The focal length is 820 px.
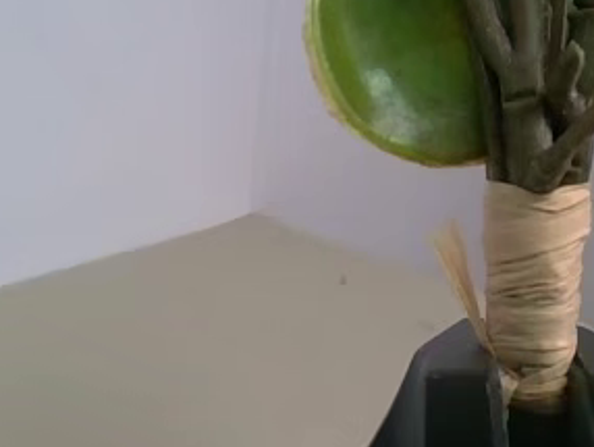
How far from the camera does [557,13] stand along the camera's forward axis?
0.268 ft

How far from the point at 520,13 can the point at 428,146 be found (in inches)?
0.64

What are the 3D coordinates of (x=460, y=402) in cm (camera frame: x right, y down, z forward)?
(1.5, 1.7, 7.4)

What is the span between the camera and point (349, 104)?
88 mm

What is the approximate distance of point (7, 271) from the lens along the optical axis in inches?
27.98

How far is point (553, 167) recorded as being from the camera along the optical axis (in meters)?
0.079

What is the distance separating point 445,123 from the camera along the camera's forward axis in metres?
0.086

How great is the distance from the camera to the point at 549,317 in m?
0.080

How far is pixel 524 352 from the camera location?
0.080 meters

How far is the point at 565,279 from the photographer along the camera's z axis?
81 millimetres

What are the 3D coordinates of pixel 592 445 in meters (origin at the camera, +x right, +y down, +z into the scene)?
(0.026, 0.019, 0.068)

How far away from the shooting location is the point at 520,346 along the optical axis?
8.1cm

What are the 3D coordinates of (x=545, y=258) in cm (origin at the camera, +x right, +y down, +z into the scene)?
(2.5, 0.3, 8.0)
